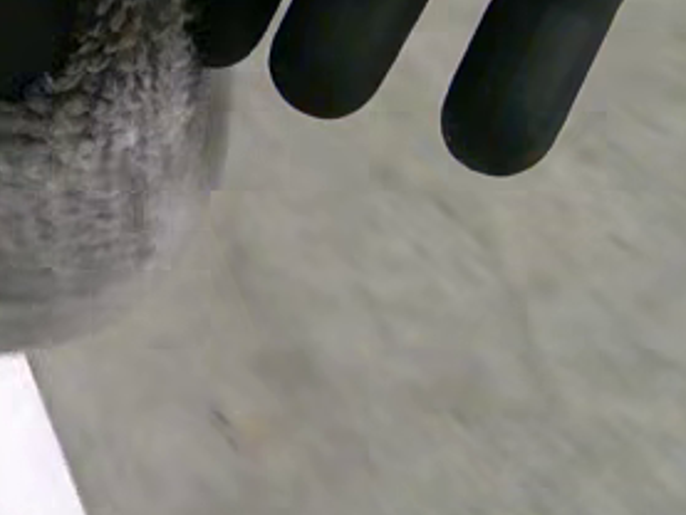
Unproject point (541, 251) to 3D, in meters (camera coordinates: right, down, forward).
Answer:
(0.111, -0.005, 0.581)

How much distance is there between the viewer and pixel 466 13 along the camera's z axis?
566 millimetres

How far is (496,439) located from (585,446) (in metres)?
0.05

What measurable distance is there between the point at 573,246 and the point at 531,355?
0.07 meters

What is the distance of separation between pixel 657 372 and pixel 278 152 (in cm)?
24.6

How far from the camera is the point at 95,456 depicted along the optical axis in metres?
0.63

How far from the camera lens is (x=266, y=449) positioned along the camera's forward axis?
61.8 centimetres

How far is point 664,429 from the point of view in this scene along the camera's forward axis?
0.59 meters

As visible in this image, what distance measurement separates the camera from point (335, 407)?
0.61m

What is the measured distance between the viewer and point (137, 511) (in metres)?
0.64

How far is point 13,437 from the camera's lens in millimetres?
580

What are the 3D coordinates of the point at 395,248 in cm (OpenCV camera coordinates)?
(2.9, -0.6, 59.1)

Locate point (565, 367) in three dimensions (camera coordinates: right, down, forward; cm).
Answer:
(12.4, 6.1, 58.9)

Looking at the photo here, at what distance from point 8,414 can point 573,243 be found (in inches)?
13.61

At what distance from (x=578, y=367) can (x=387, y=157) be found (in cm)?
16.0

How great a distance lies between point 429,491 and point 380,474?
3.0cm

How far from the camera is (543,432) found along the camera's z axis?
595mm

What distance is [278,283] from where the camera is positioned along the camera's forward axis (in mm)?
602
